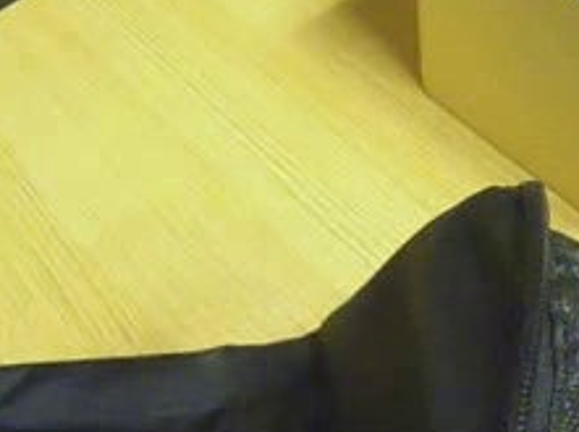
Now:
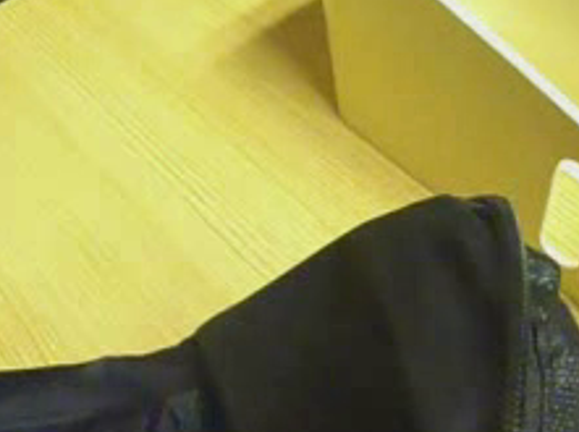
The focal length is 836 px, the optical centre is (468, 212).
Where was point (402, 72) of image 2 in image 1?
[496, 44]
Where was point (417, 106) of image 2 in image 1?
[511, 79]
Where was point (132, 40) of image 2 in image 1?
[208, 10]
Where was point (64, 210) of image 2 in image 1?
[142, 180]
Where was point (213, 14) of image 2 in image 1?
out of view
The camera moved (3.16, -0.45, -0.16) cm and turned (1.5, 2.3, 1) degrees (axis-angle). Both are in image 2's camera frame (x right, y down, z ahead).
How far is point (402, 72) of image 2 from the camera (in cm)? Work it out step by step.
Match in image 1: (496, 44)
Lens distortion: too large to triangulate
Depth ≈ 42.3 cm
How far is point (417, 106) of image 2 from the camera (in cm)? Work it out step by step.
Match in image 1: (511, 79)
Lens distortion: too large to triangulate
Depth ≈ 43.5 cm
